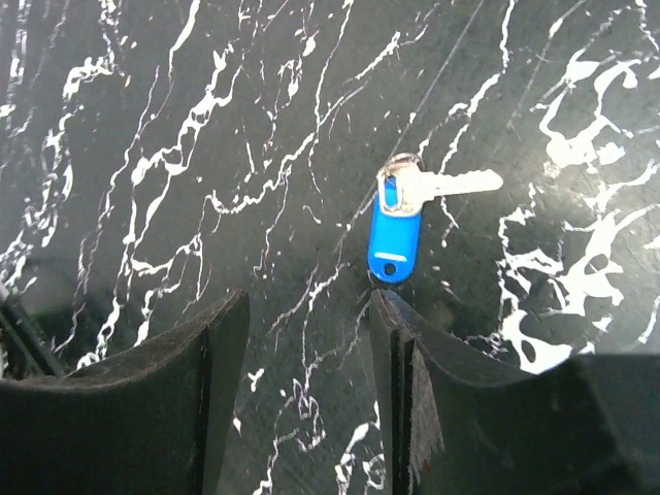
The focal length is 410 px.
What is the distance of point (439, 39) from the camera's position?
0.579 ft

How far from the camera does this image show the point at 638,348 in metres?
0.148

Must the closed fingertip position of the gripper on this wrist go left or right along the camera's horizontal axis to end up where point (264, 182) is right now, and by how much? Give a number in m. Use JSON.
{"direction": "left", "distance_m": 0.029}

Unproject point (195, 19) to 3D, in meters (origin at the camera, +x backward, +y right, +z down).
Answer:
(-0.245, -0.083, -0.142)

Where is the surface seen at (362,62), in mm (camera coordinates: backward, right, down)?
(-195, 15, -91)

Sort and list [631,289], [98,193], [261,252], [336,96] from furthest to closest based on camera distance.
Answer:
1. [98,193]
2. [261,252]
3. [336,96]
4. [631,289]

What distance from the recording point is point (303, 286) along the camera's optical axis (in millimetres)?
217

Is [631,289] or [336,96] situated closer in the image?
[631,289]

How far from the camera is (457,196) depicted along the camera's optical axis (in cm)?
17.7

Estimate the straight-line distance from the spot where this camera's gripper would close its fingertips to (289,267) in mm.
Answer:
73

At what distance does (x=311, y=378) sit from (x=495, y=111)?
0.515ft

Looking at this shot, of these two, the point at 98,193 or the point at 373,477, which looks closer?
the point at 373,477

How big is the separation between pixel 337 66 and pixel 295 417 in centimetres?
18.7

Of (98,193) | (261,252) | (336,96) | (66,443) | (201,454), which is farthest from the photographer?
(98,193)

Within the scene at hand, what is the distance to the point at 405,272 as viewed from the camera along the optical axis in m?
0.187

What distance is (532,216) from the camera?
0.163 m

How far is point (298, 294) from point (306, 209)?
1.79 inches

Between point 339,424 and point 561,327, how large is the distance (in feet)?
0.385

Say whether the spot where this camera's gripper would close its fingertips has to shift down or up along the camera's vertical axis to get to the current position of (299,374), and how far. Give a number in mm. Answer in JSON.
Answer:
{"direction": "down", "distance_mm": 51}

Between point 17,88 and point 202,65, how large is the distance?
22.3cm

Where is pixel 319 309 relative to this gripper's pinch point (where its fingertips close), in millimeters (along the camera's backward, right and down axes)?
(-64, 2, 14)

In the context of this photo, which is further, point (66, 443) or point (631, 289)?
point (631, 289)

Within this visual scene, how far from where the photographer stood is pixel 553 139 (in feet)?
0.518

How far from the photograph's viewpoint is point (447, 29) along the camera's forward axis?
0.574 feet

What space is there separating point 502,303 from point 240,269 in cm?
14.3

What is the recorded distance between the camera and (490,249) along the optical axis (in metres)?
0.171

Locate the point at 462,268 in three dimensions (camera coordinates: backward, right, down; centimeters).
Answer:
(-17.7, 5.8, 0.8)
